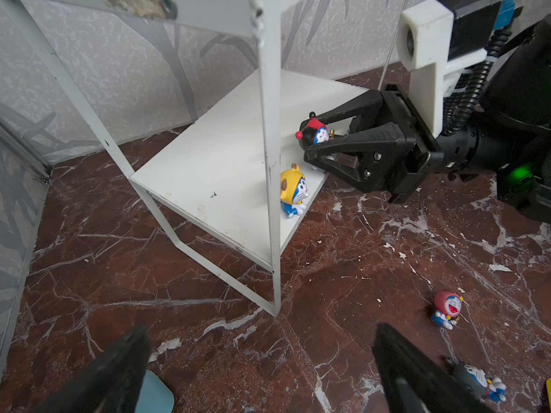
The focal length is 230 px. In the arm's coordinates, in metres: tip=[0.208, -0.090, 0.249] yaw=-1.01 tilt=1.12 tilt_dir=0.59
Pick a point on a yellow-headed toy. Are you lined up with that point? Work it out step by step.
Yellow-headed toy: pixel (293, 179)
Going straight down, the gripper lands at: (272, 378)
Gap right in the image ~ 0.026 m
Gap up in the image ~ 0.119 m
Image right, in the arm's axes = (cos(yaw), sin(yaw)) = (cos(-1.01), sin(-1.01)) = (0.532, -0.847)
Image up, in the arm's axes = (-sin(yaw), cos(yaw)) = (0.847, 0.532)
Move = gap right * image right + gap up * image up = 0.026 * (0.532, -0.847) + 0.119 * (0.847, 0.532) = (0.115, 0.041) m
Target = tip + move = (0.208, -0.090) + (0.115, 0.041) = (0.323, -0.049) m
Length of the move = sqrt(0.115**2 + 0.041**2) = 0.122 m
Lined up (within 0.02 m)? 0.122 >= 0.02, so no
